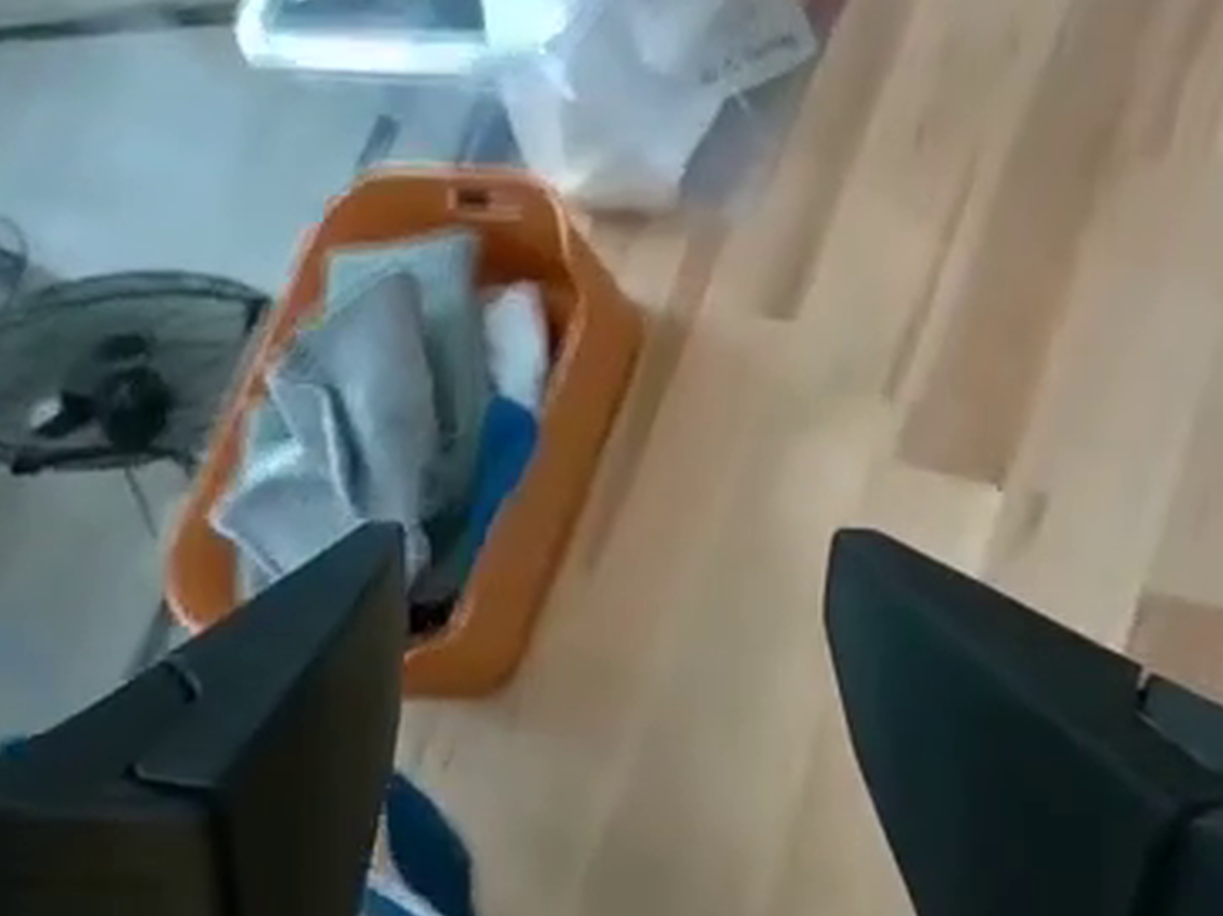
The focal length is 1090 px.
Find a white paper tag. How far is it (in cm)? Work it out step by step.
Location: (763, 42)
Opposite edges: (692, 68), (803, 12)
Span in pixels = sqrt((803 - 692)^2 + (68 - 12)^2) = 124 px
True span: about 5.1 cm
Distance from the camera = focal length * true span / span in pixels = 1090 * 5.1 / 124 = 44.8 cm
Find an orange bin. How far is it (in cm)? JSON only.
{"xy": [402, 200], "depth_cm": 45.7}
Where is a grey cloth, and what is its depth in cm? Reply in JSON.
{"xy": [345, 432], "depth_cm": 38.8}
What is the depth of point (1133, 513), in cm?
31.5
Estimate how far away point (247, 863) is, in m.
0.063
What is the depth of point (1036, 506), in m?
0.332
